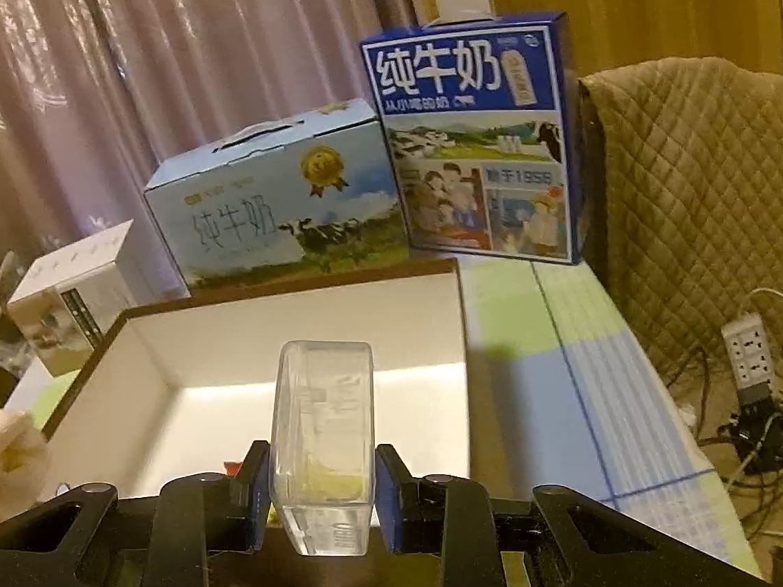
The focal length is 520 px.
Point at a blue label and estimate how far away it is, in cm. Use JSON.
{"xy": [471, 70], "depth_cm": 47.4}
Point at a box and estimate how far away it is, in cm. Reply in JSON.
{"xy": [290, 198], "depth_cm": 56.4}
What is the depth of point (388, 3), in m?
1.17
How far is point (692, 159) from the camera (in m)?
0.54
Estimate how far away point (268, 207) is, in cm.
57.0
